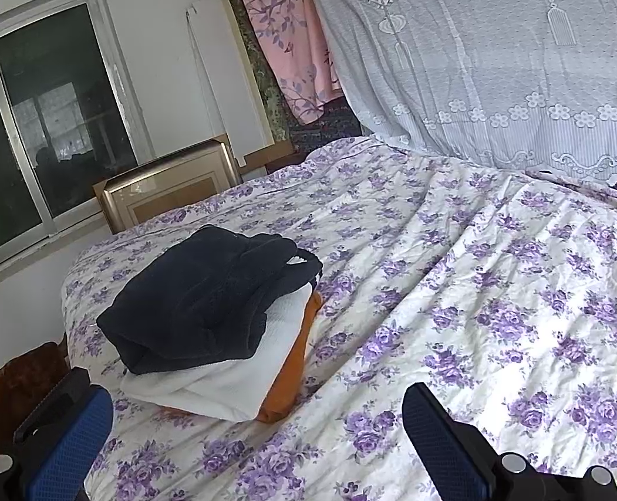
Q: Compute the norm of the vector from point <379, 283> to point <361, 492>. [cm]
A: About 30.4 centimetres.
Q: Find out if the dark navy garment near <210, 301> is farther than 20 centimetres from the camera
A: Yes.
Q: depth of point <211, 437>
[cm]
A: About 30.7 centimetres.
